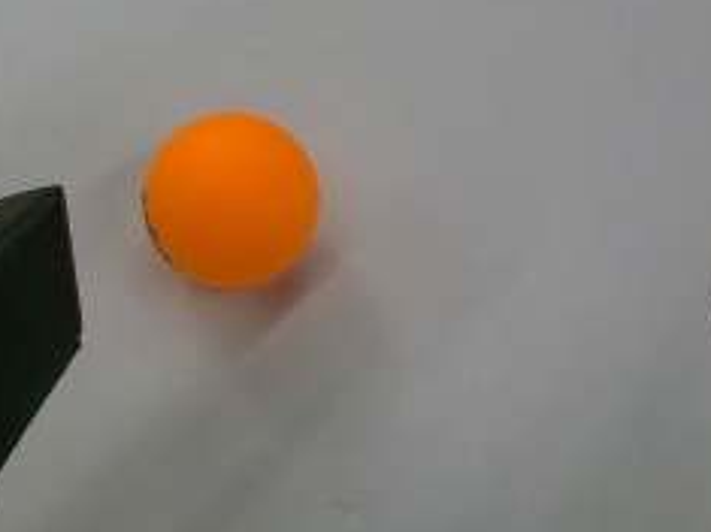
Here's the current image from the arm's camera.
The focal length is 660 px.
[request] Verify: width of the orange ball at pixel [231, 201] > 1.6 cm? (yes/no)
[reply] yes
